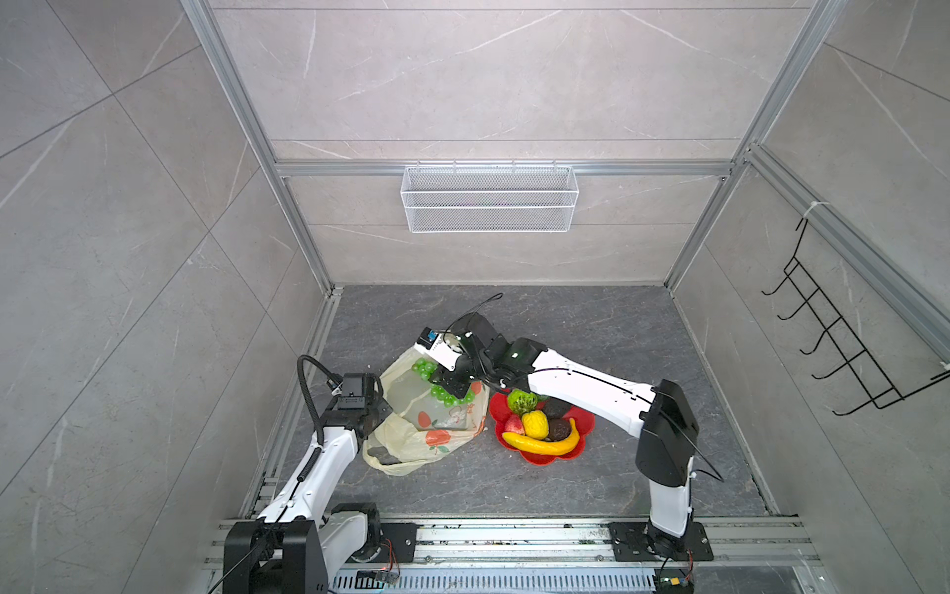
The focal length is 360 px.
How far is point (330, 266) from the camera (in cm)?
122.4
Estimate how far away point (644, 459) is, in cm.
50.2
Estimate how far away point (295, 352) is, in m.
1.079
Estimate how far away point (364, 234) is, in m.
1.114
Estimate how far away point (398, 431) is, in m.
0.866
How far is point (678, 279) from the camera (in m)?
1.232
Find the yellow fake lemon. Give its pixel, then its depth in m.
(535, 423), 0.858 m
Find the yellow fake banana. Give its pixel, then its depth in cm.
(555, 448), 81.2 cm
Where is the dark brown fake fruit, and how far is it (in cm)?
(559, 429), 85.2 cm
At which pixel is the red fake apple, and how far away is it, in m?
(513, 424), 0.863 m
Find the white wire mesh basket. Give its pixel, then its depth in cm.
(454, 196), 92.1 cm
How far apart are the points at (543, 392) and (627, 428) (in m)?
0.134
